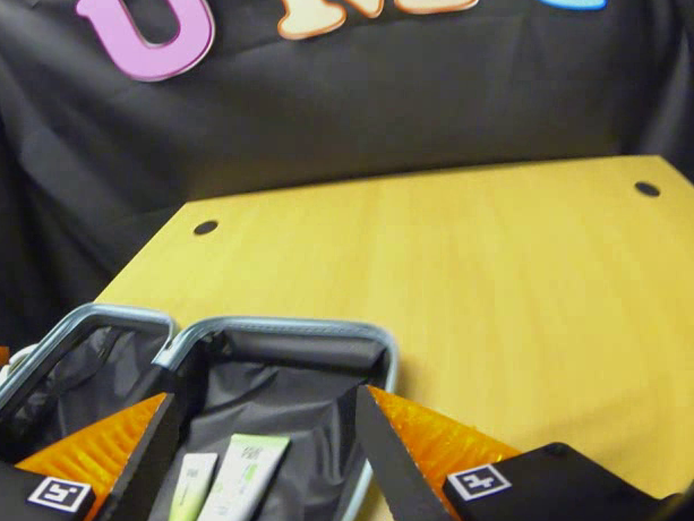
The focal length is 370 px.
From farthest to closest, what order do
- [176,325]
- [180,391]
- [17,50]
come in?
[17,50]
[176,325]
[180,391]

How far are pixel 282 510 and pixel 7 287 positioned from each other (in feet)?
2.742

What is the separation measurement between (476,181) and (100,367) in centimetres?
72.2

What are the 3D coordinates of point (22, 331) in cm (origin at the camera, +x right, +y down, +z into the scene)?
(-76.9, 21.7, 60.3)

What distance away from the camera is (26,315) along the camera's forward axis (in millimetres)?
627

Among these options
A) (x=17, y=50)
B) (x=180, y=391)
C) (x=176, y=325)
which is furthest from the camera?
(x=17, y=50)

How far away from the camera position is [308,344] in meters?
0.353

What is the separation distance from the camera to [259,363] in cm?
38.7

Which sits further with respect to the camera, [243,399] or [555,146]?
[555,146]

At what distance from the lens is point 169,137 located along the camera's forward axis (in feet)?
2.130

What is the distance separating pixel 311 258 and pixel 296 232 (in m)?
0.090

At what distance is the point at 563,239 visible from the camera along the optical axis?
48.4 cm

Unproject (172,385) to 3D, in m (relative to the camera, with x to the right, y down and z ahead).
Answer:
(-0.176, 0.155, 0.332)

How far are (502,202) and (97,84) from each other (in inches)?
33.51

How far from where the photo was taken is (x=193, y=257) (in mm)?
619

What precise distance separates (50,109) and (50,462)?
0.916 m

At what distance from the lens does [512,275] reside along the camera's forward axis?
0.453m

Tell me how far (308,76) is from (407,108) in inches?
7.60

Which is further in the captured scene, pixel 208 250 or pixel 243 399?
pixel 208 250

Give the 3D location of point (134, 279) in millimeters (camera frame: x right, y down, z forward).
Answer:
(-391, 44, 589)

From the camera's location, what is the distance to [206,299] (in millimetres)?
515

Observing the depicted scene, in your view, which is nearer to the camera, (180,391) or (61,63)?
(180,391)

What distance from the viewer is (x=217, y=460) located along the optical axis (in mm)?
288
